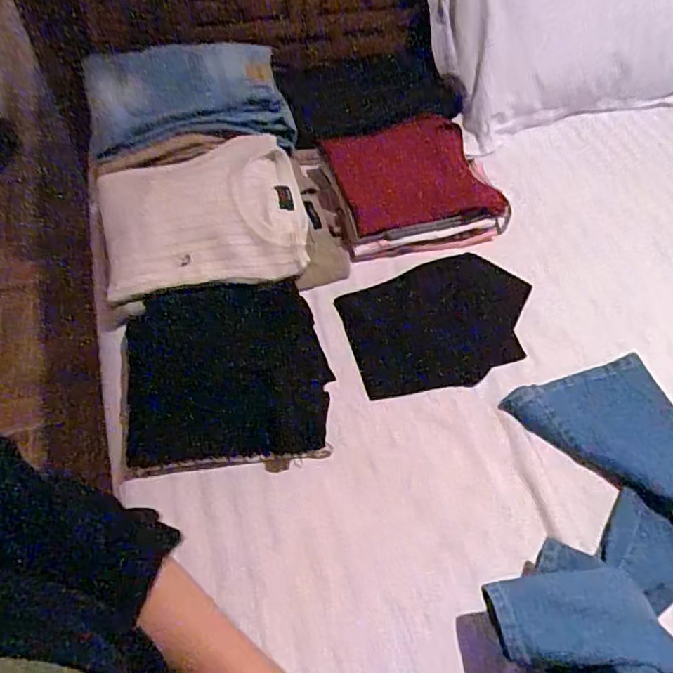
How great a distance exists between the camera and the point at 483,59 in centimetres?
91.7

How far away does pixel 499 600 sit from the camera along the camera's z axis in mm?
504

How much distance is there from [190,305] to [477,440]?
0.408 meters

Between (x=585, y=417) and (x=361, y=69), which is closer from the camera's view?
(x=585, y=417)

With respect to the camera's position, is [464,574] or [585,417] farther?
[585,417]

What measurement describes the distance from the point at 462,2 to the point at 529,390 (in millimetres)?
623

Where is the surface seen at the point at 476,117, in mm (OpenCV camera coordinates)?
(246, -384, 973)

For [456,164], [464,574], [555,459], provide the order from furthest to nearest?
[456,164], [555,459], [464,574]

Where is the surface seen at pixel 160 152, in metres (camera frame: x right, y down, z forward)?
(-0.272, -0.285, 0.857)

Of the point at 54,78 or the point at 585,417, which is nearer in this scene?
the point at 585,417

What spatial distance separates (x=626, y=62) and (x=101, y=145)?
0.941m

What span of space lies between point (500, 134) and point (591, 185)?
7.37 inches

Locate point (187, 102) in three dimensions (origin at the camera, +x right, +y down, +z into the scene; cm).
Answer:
(-24.1, -37.7, 89.5)

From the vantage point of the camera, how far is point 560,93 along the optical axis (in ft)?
3.329

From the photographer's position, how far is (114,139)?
904 millimetres

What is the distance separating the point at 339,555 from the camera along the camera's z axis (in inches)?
23.12

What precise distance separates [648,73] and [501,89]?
0.313 metres

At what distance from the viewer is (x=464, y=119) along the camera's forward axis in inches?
38.99

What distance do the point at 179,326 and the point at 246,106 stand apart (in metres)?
0.393

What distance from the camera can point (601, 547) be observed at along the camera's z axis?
1.971 ft

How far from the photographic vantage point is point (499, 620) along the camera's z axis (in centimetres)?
49.0

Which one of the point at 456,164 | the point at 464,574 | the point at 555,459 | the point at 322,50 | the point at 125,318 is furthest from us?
the point at 322,50

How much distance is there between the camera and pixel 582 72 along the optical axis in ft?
3.291
